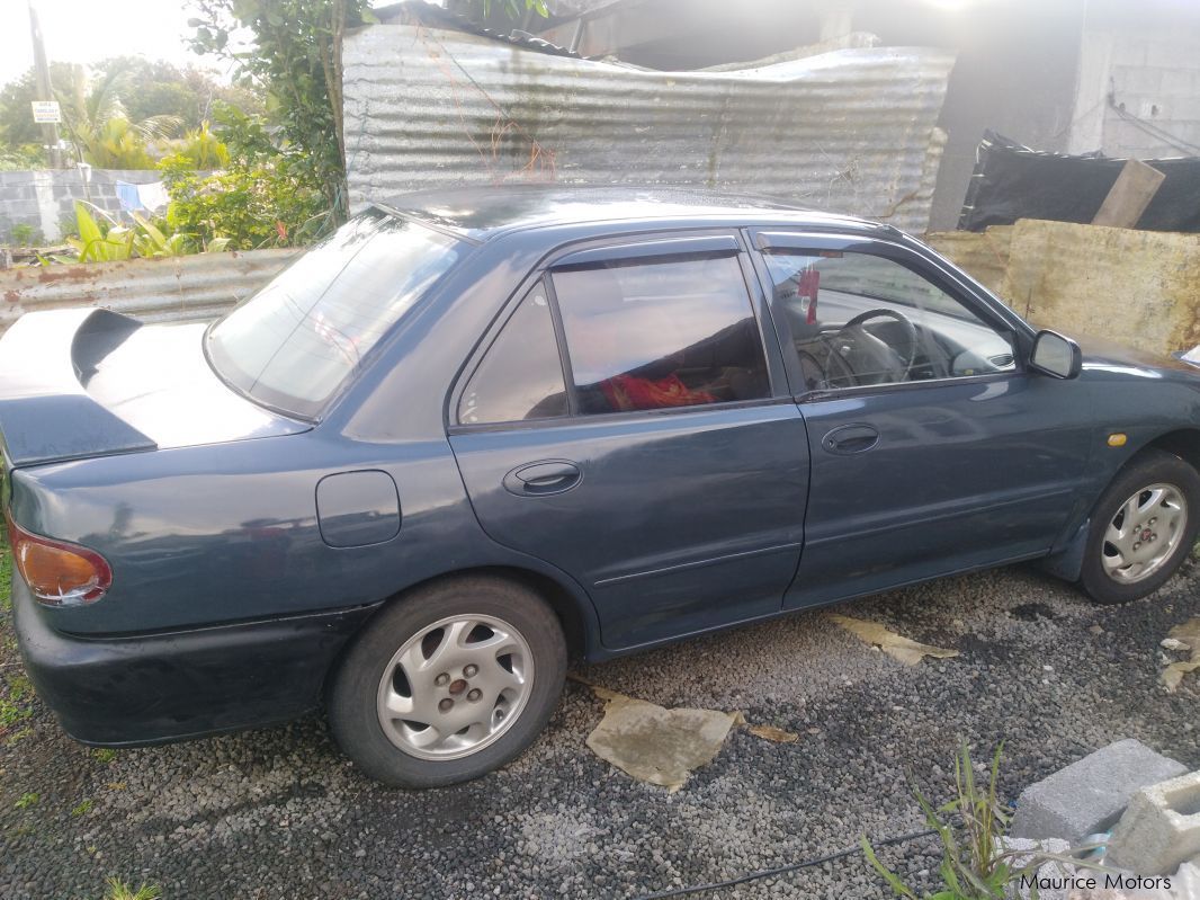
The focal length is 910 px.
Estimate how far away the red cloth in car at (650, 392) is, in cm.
272.5
